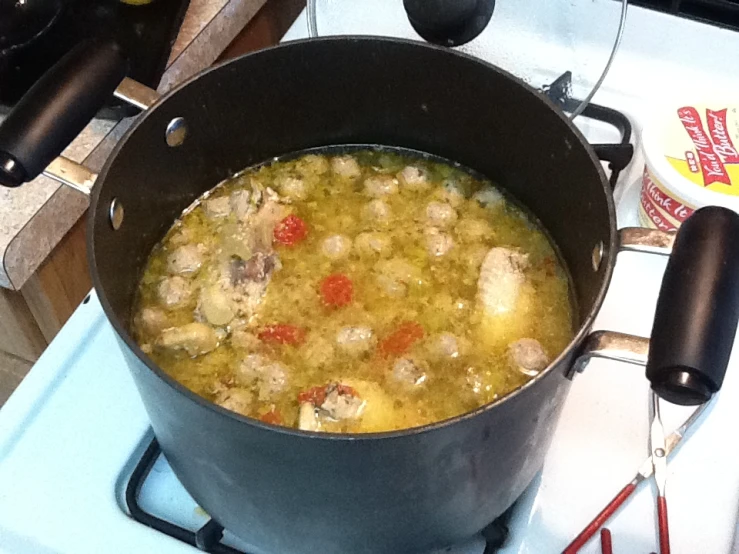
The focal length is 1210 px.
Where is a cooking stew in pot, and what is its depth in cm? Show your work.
Position in the image: (352, 294)
Endpoints: (139, 297), (568, 291)
Size in the image = sqrt((568 - 139)**2 + (297 - 291)**2) = 429 px
Actual size ~ 24.4 cm
Depth = focal length * actual size / size in the image = 1210 * 24.4 / 429 = 68.8 cm
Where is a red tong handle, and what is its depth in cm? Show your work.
Position in the image: (601, 520)
Endpoints: (562, 553), (635, 487)
Size in the image = sqrt((635 - 562)**2 + (553 - 487)**2) = 98 px
Actual size ~ 5.2 cm
Depth = focal length * actual size / size in the image = 1210 * 5.2 / 98 = 64.2 cm
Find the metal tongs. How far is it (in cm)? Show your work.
Position in the image: (642, 475)
Endpoints: (574, 553), (704, 403)
Size in the image = sqrt((704 - 574)**2 + (553 - 403)**2) = 198 px
Actual size ~ 10.7 cm
Depth = focal length * actual size / size in the image = 1210 * 10.7 / 198 = 65.4 cm
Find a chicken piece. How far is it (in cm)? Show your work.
Position in the image: (501, 280)
Endpoints: (492, 314), (509, 248)
Size in the image = sqrt((509 - 492)**2 + (314 - 248)**2) = 68 px
Actual size ~ 3.9 cm
Depth = focal length * actual size / size in the image = 1210 * 3.9 / 68 = 69.4 cm
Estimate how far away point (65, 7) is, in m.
0.839
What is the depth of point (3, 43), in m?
0.798
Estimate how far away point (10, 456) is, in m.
0.671
